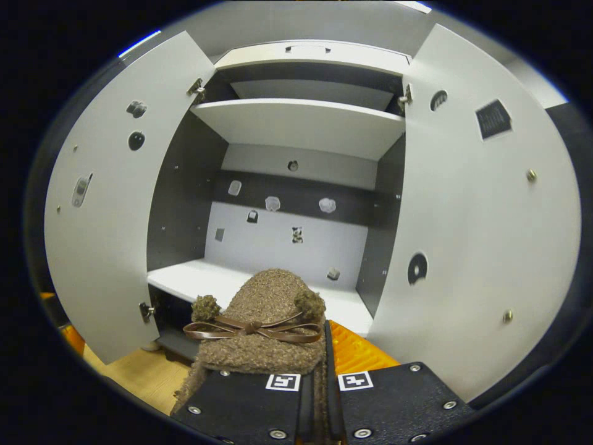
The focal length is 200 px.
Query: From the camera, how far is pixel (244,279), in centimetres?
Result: 50.4cm
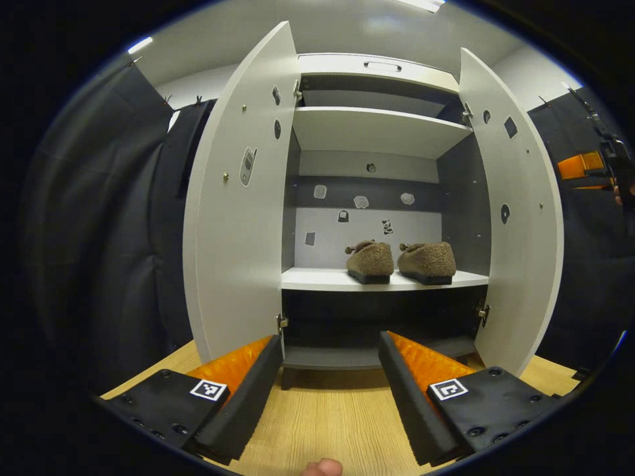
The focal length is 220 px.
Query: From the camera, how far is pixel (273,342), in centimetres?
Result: 13.7cm
